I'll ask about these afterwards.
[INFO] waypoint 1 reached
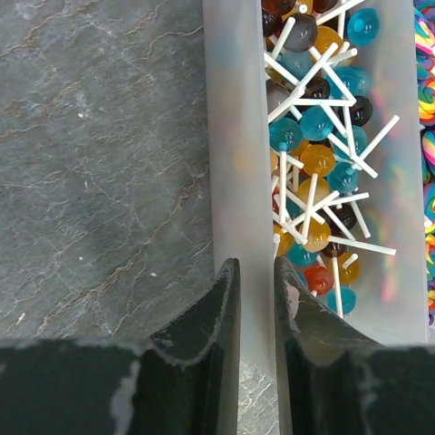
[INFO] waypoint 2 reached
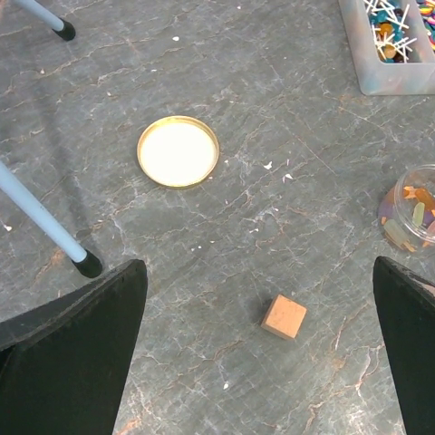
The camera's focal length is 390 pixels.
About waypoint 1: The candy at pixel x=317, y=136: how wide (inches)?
Just about 0.5 inches.

